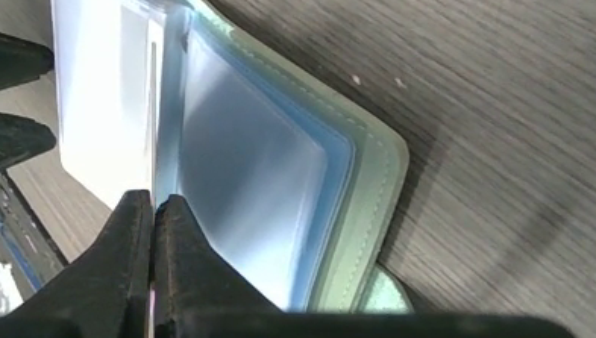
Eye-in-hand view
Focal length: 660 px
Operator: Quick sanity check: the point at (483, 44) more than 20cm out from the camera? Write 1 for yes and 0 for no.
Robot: 0
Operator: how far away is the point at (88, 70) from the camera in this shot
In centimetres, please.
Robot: 21.7cm
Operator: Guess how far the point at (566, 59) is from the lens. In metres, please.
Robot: 0.120m
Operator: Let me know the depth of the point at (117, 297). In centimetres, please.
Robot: 8.3cm
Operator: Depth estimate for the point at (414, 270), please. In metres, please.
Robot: 0.165m
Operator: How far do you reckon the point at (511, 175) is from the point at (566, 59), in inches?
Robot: 1.0in
